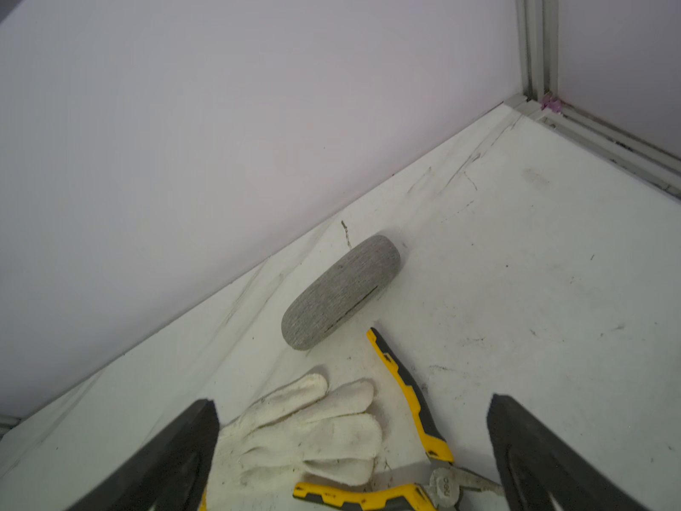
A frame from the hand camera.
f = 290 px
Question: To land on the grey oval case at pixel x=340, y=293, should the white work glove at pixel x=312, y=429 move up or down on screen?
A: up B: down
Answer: A: up

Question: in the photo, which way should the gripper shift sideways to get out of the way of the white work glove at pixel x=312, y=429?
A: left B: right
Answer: B: right

